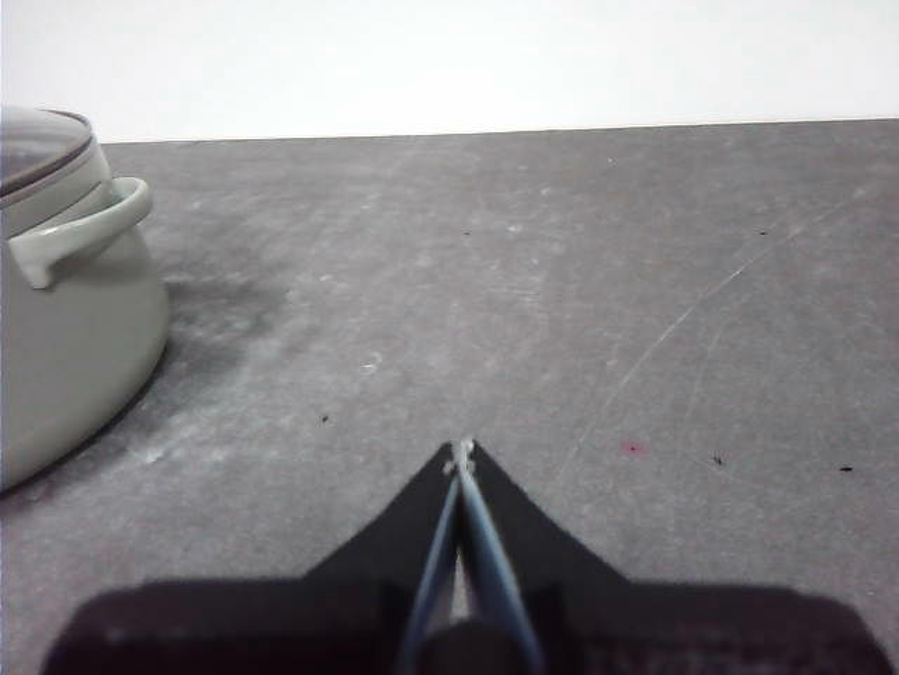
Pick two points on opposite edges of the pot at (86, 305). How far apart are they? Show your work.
True span ≈ 17.5 cm
Edge pixels: (84, 120), (84, 439)
Apparent span = 439 - 120 = 319 px
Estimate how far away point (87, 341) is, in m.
0.307
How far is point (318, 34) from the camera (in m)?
0.747
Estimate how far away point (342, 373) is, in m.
0.374
